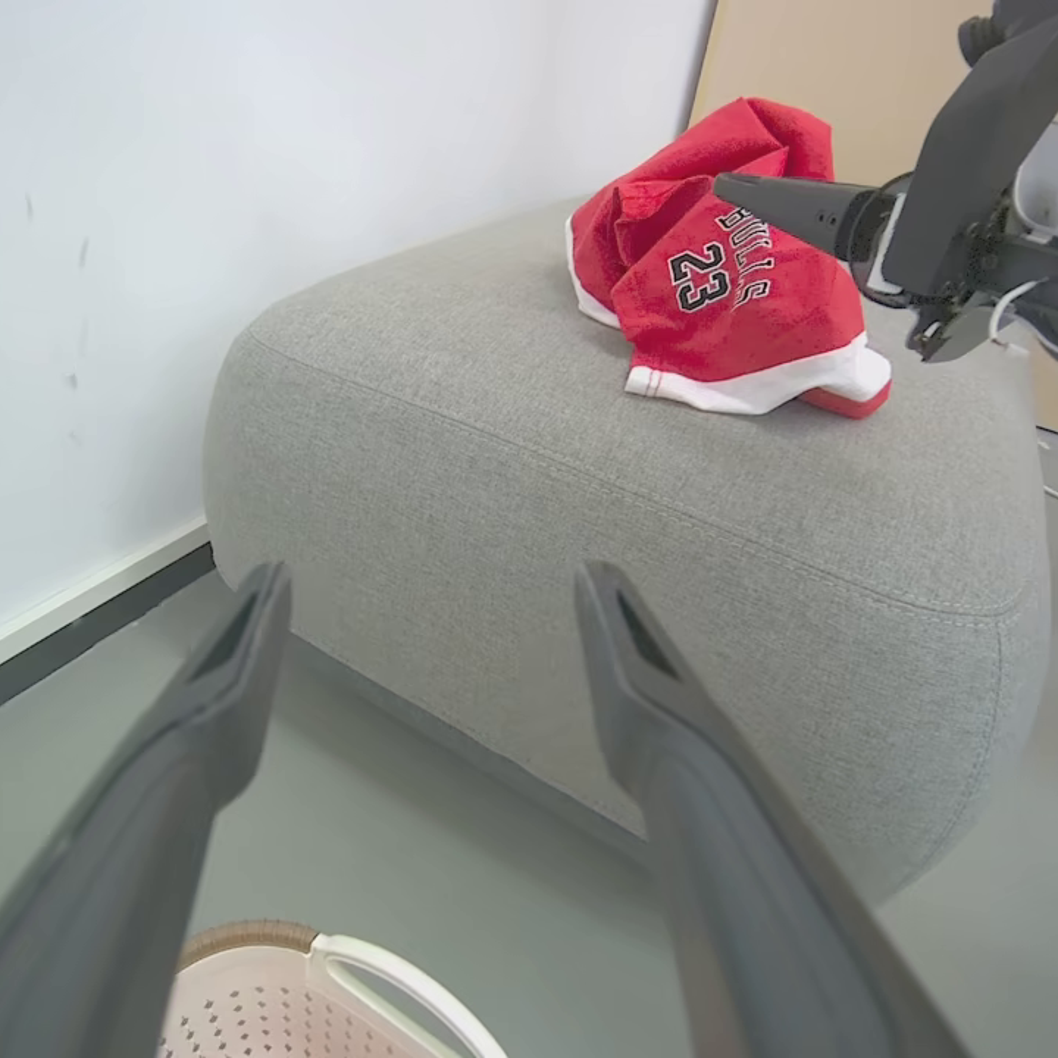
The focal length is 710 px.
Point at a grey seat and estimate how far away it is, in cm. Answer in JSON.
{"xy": [443, 460], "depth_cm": 42.4}
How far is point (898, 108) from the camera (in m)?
0.950
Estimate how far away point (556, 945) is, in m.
0.492
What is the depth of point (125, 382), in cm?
57.7
